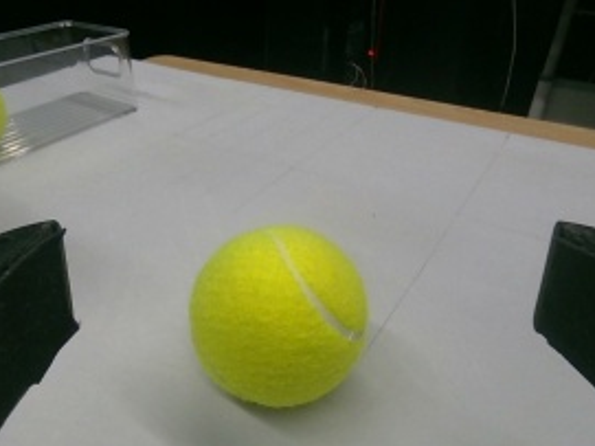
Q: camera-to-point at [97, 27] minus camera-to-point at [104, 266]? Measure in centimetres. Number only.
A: 17.5
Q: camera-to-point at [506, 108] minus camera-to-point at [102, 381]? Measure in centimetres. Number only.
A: 135.7
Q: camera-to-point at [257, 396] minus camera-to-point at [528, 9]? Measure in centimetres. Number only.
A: -122.2
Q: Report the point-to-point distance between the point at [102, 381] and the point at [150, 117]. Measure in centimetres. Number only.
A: 30.2
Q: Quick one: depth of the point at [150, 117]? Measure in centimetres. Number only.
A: 43.8
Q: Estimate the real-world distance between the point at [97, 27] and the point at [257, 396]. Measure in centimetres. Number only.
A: 39.9
